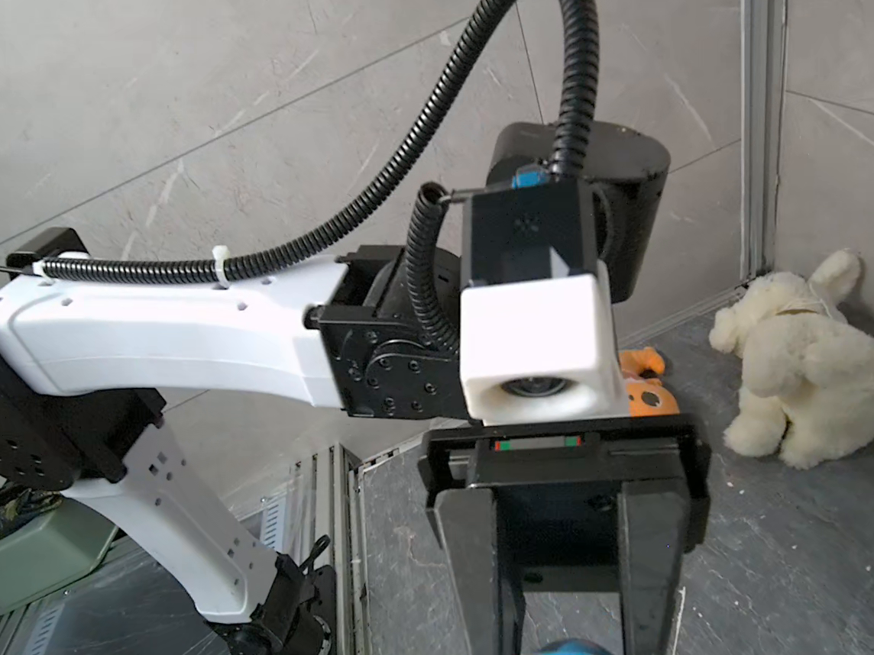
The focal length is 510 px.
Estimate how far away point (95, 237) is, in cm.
59.1
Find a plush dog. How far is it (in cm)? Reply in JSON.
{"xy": [827, 387], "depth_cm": 49.4}
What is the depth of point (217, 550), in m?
0.42
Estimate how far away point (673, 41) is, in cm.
61.7
